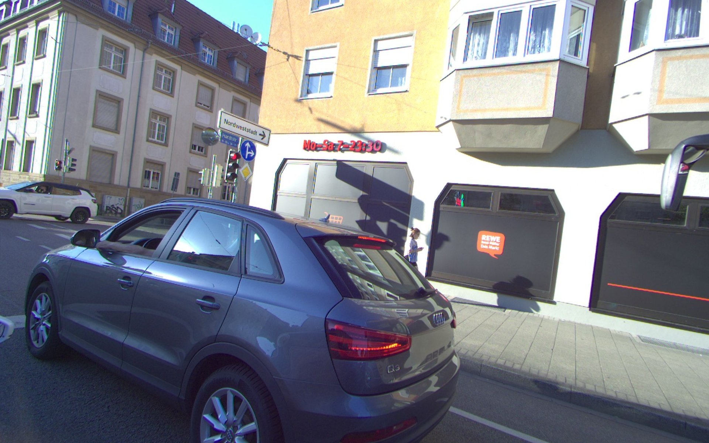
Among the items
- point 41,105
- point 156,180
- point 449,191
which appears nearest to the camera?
point 449,191

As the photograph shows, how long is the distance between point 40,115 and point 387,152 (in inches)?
912

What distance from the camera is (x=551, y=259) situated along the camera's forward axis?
26.9ft

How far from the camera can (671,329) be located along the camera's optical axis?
7084mm

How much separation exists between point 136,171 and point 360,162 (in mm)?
21055

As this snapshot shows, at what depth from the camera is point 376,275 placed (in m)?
2.87

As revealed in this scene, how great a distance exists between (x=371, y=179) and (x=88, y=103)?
21.4 m

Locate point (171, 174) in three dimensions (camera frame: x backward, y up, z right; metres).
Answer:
(-27.22, 4.13, -13.77)

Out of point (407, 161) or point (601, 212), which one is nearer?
point (601, 212)

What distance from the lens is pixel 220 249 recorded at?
2.87 meters

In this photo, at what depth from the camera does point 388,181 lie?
33.6ft

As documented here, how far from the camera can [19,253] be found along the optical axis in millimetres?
8055

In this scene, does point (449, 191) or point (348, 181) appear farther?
point (348, 181)

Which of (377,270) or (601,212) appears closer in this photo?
(377,270)

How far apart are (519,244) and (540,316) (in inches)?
63.8

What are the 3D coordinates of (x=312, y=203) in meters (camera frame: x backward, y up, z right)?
(-11.48, 0.83, -1.37)

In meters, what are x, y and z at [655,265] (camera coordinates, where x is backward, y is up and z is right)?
(-7.30, -0.65, 6.00)

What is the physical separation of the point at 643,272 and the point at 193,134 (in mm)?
29305

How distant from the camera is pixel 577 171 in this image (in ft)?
26.1

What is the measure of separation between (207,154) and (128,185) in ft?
21.8

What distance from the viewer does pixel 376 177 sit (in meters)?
10.5

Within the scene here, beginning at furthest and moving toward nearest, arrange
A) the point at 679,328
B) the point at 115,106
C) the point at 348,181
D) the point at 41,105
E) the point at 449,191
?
the point at 115,106 > the point at 41,105 > the point at 348,181 > the point at 449,191 > the point at 679,328

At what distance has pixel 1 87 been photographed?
1001 inches
